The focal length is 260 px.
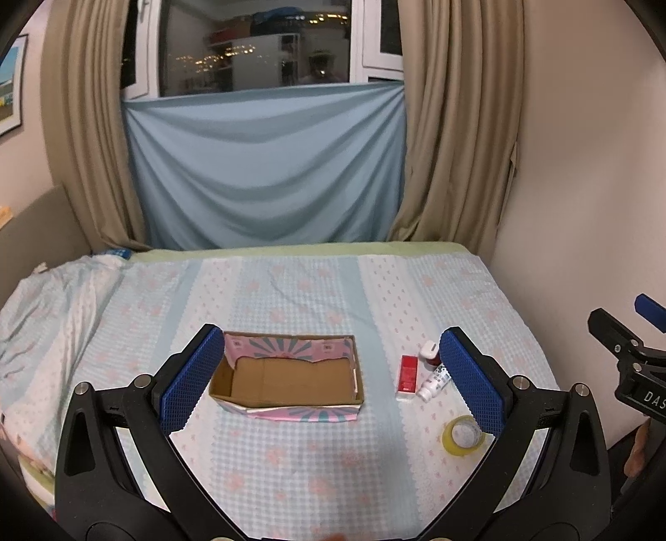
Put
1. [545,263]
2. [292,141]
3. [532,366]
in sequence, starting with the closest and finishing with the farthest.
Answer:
[532,366] → [545,263] → [292,141]

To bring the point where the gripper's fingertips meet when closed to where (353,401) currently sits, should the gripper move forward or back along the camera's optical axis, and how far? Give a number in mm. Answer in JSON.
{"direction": "forward", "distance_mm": 341}

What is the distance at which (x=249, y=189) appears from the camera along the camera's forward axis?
1.084 meters

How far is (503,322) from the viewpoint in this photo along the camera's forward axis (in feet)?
2.424

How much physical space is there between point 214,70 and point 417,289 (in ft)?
3.999

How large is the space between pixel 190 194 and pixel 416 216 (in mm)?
1032

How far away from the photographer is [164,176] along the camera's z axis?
964 millimetres

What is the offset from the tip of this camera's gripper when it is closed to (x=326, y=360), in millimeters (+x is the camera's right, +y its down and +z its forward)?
(-18, 237, 526)

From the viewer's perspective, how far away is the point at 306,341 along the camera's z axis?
23.95 inches

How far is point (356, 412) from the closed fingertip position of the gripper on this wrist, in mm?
476

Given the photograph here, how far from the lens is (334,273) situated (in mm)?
963

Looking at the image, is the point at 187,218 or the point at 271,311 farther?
the point at 187,218

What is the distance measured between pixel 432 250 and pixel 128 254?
1434 mm

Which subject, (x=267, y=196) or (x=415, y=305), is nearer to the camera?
(x=415, y=305)

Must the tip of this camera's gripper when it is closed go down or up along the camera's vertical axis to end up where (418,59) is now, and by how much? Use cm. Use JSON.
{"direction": "up", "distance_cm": 70.0}

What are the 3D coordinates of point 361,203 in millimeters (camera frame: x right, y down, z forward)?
(137, -268, 1199)

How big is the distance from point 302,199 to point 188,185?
0.552 metres

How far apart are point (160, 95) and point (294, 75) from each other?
2.099 ft

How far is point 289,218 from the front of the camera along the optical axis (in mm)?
1195

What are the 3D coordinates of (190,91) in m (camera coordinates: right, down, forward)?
(-0.626, -0.737, 0.815)

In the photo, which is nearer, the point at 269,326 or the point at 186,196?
the point at 269,326

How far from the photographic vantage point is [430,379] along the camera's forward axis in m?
0.585

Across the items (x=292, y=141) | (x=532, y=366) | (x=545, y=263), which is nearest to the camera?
(x=532, y=366)

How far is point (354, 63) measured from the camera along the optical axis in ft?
2.593

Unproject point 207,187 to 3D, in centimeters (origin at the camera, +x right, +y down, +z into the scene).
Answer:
(-57.5, -32.8, 104.4)

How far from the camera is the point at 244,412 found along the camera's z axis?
508 mm

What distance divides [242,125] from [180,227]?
1.974 feet
